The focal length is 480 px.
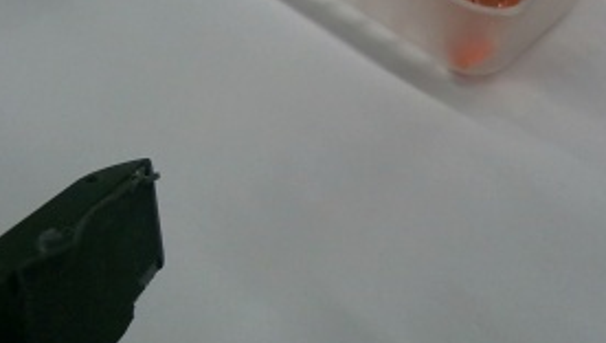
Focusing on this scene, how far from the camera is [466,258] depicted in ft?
0.626

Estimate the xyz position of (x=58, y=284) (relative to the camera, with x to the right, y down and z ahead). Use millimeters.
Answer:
(-31, 14, 65)

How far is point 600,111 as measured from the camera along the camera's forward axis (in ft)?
0.738

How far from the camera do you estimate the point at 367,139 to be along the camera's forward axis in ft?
0.747

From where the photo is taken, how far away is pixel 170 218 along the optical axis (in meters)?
0.214

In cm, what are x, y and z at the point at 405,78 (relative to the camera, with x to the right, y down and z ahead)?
(5.4, -5.0, 24.7)

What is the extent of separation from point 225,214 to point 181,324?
4.7cm

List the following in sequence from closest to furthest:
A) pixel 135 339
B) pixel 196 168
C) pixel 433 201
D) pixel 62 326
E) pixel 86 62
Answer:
1. pixel 62 326
2. pixel 135 339
3. pixel 433 201
4. pixel 196 168
5. pixel 86 62

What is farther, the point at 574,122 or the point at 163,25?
the point at 163,25

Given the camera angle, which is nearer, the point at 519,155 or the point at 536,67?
the point at 519,155

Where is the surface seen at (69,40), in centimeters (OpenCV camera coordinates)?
(-13.3, -7.5, 28.4)

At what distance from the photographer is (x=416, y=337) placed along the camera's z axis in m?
0.177

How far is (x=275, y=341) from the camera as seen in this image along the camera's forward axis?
181 mm

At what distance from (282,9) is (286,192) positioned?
128 mm

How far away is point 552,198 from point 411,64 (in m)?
0.101

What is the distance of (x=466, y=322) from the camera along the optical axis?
0.178 meters

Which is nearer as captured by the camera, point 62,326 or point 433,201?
point 62,326

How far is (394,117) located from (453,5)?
6.0 centimetres

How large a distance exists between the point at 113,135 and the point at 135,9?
3.85 inches

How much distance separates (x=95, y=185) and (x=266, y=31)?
0.698 ft

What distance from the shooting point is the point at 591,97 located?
23.0 centimetres

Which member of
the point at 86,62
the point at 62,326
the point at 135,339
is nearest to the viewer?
the point at 62,326

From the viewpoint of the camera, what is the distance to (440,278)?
7.39 inches
